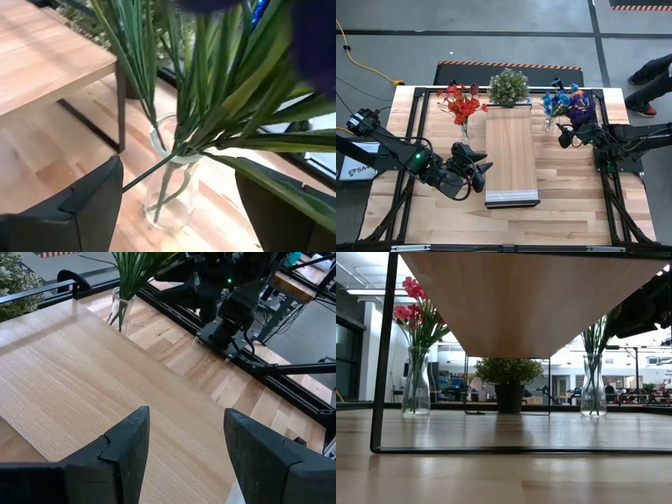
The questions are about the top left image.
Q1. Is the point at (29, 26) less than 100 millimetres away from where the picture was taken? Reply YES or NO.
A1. NO.

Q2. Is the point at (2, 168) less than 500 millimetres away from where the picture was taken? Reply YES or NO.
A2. YES.

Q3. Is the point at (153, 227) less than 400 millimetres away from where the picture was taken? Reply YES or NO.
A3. YES.

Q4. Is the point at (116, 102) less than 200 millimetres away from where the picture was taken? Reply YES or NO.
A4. NO.

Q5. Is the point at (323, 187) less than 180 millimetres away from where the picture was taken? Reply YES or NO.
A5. NO.

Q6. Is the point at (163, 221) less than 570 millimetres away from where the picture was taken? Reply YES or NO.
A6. YES.

